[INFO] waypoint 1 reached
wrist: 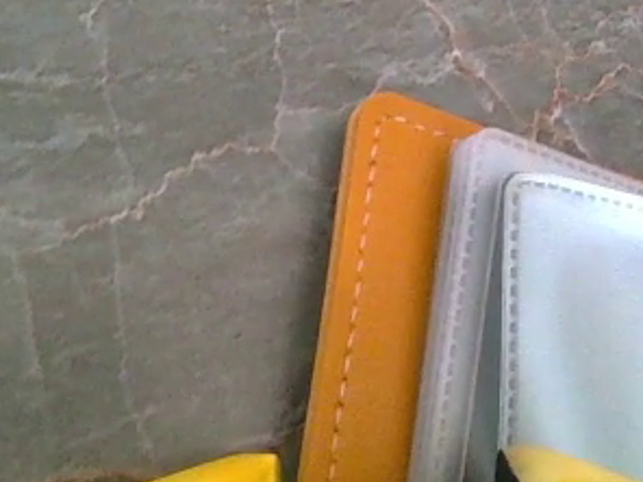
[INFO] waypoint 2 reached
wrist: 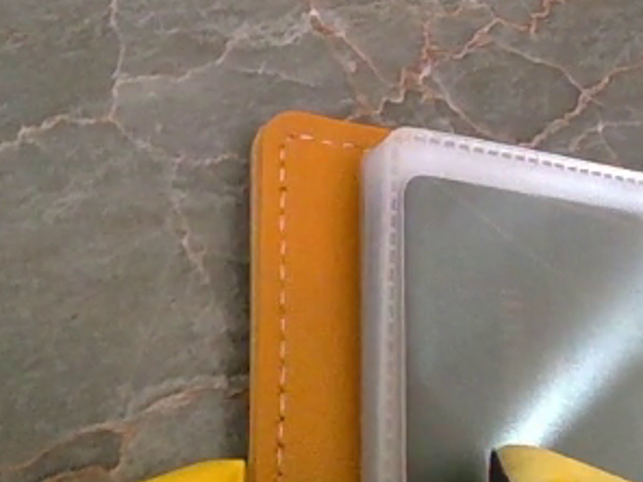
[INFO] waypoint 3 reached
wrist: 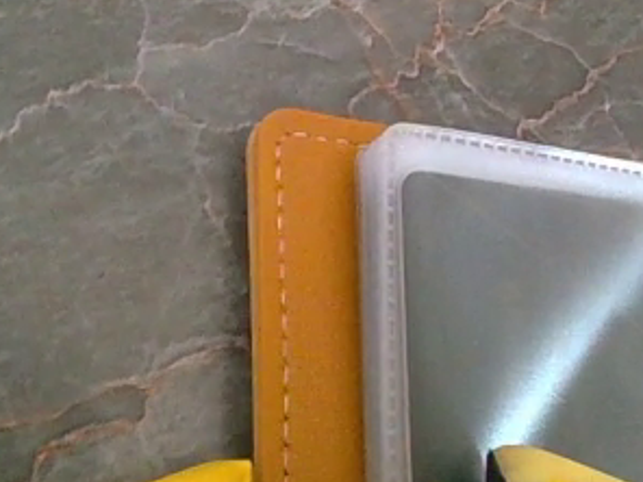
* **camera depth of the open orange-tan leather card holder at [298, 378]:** 10.0 cm
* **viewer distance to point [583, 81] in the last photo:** 13.2 cm
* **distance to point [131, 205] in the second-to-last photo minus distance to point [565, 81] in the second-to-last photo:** -2.8 cm
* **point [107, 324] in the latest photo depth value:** 9.8 cm
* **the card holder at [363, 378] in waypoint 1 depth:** 10.4 cm
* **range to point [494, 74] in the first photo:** 12.2 cm
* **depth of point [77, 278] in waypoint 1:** 9.8 cm
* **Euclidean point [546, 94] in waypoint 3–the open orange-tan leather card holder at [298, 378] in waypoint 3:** 6.0 cm
